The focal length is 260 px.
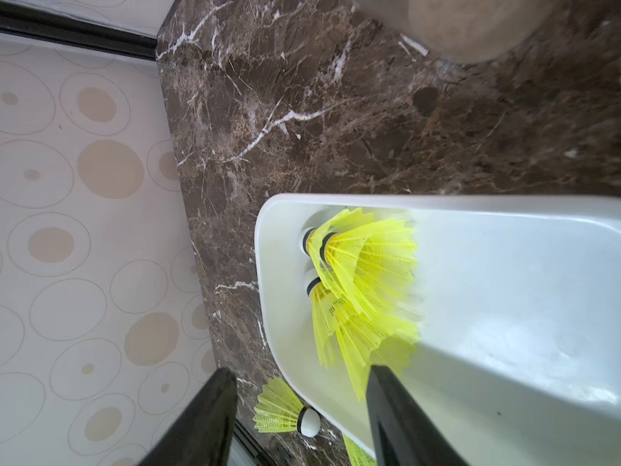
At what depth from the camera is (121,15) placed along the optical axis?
0.438 metres

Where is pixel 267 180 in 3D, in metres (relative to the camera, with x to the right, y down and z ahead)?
(-0.051, -0.058, 0.308)

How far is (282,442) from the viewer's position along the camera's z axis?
0.420 m

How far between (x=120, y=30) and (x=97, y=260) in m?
0.402

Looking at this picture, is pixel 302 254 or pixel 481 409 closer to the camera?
pixel 481 409

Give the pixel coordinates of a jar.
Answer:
[455,24]

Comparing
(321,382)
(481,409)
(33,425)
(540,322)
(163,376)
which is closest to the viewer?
(540,322)

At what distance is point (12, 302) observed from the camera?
408 millimetres

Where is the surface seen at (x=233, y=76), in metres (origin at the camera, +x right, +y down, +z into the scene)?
(-0.094, -0.177, 0.313)

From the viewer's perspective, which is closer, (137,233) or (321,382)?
(321,382)

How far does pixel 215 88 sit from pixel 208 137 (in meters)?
0.068

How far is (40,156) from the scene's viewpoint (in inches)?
16.71

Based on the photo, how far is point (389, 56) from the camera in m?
0.181

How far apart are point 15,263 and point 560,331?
0.670 metres

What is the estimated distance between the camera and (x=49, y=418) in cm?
44.4

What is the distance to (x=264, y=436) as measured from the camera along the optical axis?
47.1 centimetres

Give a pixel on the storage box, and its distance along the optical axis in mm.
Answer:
(535, 282), 148 mm

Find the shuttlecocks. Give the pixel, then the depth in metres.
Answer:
(366, 263), 0.203 metres

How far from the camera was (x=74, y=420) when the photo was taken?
467 millimetres

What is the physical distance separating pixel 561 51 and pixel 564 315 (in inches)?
4.83
